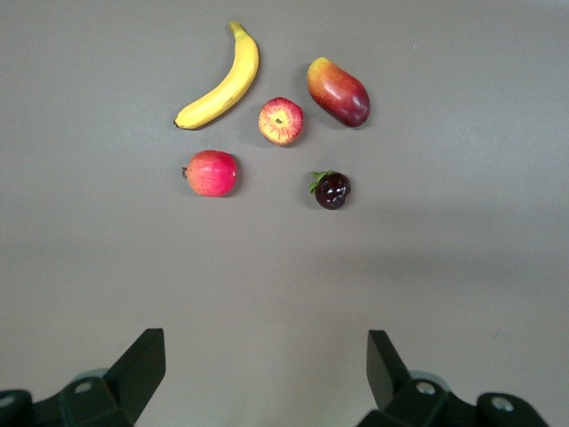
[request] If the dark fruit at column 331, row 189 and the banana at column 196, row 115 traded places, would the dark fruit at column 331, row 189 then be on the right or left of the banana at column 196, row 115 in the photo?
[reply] Left.
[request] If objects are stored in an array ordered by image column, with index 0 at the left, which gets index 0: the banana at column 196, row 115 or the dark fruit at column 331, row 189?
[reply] The banana.
